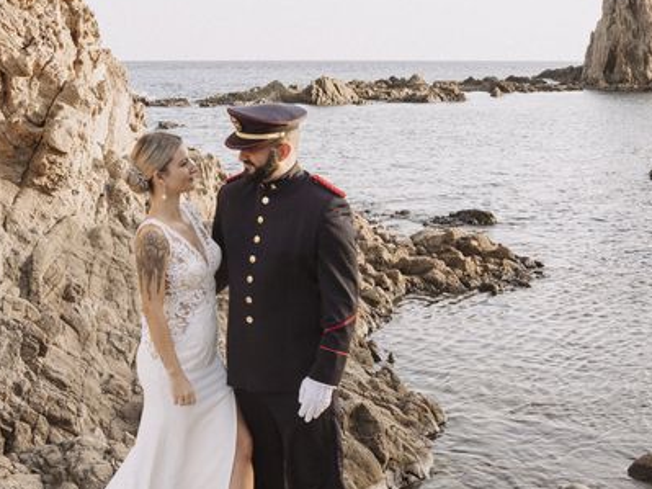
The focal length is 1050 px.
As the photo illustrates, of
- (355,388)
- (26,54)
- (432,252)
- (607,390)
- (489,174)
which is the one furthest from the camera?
(489,174)

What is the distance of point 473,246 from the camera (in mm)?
23817

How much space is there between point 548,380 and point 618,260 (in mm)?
11001

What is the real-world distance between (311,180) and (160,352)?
1230 millimetres

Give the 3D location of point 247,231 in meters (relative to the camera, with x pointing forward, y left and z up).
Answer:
(5.71, 0.42, 0.07)

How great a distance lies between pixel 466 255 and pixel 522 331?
5622mm

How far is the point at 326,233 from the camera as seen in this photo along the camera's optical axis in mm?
5486

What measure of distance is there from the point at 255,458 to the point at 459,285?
1554 cm

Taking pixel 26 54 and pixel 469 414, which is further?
pixel 469 414

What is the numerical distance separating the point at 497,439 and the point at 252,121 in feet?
27.1

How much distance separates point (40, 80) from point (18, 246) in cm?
189

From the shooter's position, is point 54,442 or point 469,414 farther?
point 469,414

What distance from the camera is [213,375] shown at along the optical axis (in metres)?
5.95

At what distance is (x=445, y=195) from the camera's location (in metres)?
37.4

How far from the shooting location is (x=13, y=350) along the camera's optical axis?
8568mm

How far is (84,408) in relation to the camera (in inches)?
337

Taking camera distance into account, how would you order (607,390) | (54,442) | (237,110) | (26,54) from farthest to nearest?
(607,390), (26,54), (54,442), (237,110)

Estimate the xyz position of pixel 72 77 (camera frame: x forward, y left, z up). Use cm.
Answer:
(1068, 252, 166)

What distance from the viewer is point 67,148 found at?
9.98 meters

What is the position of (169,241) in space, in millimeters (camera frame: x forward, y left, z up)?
(5705, 842, 16)

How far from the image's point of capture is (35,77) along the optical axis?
1026 cm

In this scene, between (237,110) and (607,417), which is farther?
(607,417)

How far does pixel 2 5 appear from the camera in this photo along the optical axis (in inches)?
408
